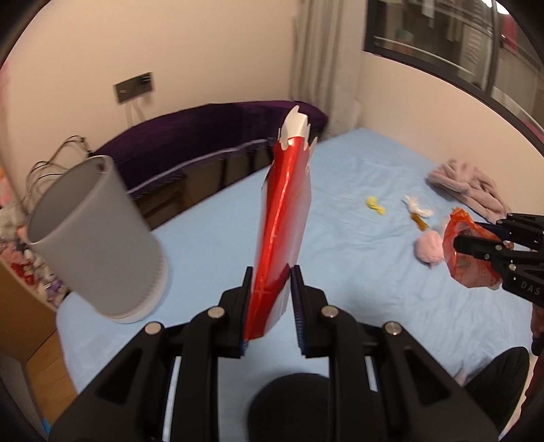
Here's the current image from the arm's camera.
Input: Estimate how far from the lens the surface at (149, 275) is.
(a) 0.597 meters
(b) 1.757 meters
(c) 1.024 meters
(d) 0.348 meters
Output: d
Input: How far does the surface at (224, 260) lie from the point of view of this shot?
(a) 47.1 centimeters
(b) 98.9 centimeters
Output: a
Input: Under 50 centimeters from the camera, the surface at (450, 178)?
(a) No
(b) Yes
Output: a
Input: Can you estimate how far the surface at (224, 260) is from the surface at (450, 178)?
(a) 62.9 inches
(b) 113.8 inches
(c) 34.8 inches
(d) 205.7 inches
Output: c
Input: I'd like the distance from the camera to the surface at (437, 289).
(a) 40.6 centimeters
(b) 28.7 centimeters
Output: a
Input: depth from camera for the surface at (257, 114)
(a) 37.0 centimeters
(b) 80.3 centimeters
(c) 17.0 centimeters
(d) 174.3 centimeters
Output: b
